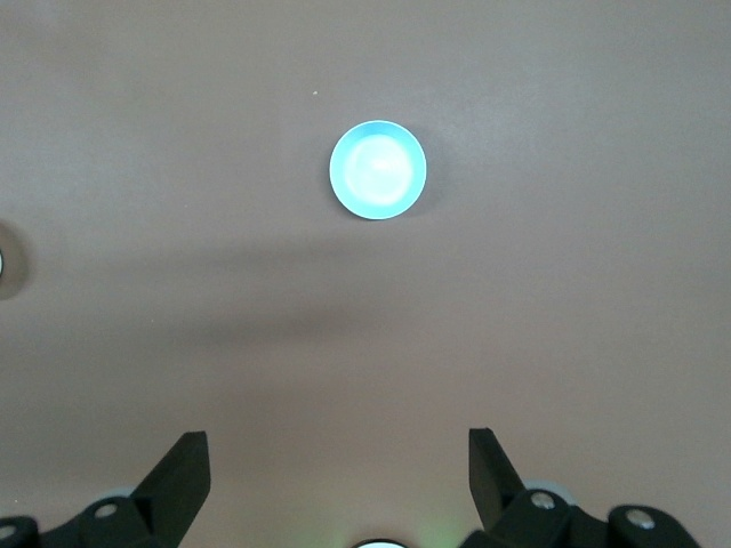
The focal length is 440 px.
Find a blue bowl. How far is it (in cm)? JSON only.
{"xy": [377, 162], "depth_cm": 57.6}
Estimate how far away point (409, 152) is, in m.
0.569
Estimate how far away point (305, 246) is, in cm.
61.1
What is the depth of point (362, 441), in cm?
66.4
